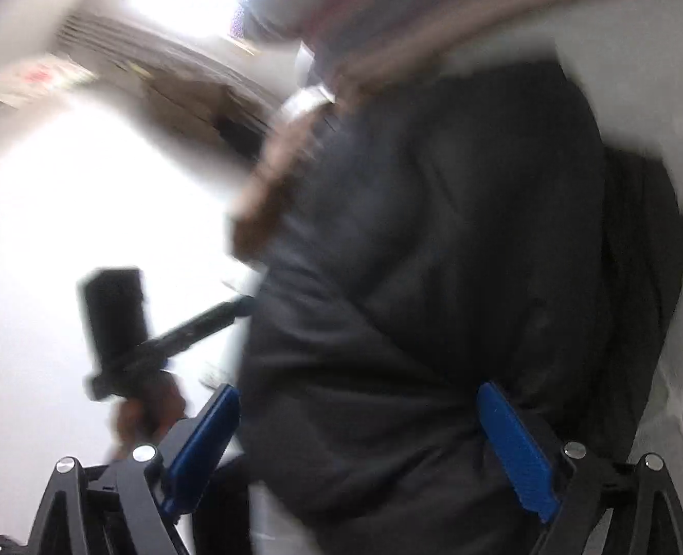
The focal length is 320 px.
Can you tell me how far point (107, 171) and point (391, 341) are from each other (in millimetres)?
1713

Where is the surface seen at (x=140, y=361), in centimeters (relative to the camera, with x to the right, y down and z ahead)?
(-13.9, 5.4, 17.9)

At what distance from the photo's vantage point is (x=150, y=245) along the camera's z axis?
4.021ft

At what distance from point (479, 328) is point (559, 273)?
37 millimetres

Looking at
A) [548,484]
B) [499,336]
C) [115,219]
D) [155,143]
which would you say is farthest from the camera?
[155,143]

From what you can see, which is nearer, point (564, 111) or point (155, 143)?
point (564, 111)

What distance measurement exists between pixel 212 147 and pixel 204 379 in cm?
160.5

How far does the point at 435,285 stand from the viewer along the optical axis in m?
0.12

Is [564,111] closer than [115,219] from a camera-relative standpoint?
Yes

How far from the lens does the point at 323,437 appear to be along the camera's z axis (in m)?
0.12

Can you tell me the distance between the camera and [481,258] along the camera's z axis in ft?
0.36

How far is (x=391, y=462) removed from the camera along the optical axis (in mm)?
103

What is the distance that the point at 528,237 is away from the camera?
0.10m

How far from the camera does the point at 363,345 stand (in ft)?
0.42

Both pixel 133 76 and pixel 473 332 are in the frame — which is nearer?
pixel 473 332

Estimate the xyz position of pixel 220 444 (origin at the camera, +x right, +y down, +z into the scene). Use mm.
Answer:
(-41, 54, 88)

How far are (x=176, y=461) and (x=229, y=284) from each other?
4.231 feet

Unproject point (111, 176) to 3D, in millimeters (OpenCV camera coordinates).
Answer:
(-1149, -523, 1210)

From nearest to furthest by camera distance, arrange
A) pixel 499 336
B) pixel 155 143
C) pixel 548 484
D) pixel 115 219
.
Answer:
1. pixel 548 484
2. pixel 499 336
3. pixel 115 219
4. pixel 155 143

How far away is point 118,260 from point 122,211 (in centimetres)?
28.0

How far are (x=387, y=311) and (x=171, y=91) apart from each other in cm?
218.7

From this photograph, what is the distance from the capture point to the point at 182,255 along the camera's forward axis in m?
1.34

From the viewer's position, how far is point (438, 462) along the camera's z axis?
0.10 meters
